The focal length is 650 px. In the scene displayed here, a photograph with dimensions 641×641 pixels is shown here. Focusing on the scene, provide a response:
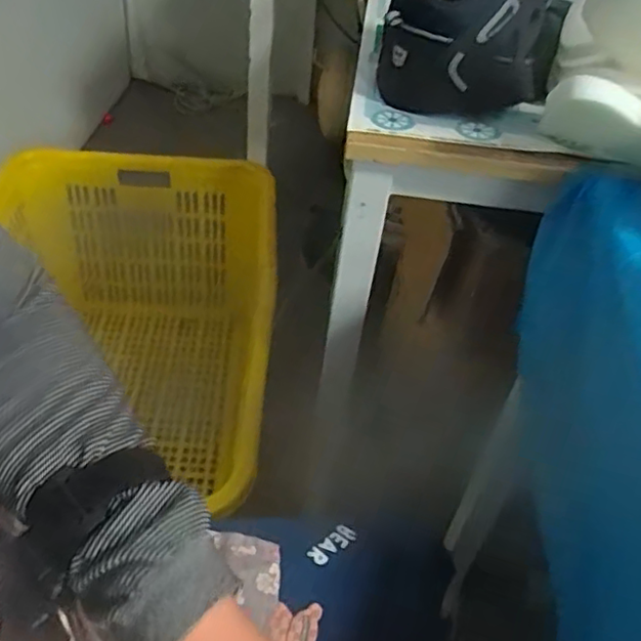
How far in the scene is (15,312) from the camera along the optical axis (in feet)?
1.14

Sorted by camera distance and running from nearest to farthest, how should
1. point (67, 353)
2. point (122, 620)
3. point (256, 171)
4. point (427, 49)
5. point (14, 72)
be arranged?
point (122, 620)
point (67, 353)
point (427, 49)
point (256, 171)
point (14, 72)

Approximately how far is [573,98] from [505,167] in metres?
0.11

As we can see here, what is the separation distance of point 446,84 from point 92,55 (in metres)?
1.84

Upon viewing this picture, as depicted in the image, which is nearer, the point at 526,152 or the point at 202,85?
the point at 526,152

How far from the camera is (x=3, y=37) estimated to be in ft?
6.68

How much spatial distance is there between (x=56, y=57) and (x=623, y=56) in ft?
6.62

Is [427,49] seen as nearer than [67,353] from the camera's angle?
No

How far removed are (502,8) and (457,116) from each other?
0.10 meters

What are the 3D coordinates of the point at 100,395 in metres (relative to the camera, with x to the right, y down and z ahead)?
(-0.116, 0.040, 0.337)

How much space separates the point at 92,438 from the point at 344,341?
54.3 cm

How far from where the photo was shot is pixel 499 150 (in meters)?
0.60

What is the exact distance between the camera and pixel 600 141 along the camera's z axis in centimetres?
56.6

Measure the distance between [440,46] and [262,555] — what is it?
463 millimetres

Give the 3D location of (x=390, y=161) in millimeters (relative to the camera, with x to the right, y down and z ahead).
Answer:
(66, -151, 613)

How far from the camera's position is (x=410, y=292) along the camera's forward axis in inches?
51.28

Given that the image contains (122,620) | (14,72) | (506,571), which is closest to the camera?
(122,620)

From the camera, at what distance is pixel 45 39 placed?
6.688 ft

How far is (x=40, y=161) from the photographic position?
122.2 cm

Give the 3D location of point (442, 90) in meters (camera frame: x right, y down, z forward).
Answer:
(0.117, -0.222, 0.625)

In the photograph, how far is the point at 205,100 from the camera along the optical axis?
7.423ft

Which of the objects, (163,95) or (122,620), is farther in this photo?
(163,95)

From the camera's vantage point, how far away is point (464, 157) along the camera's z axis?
0.60m
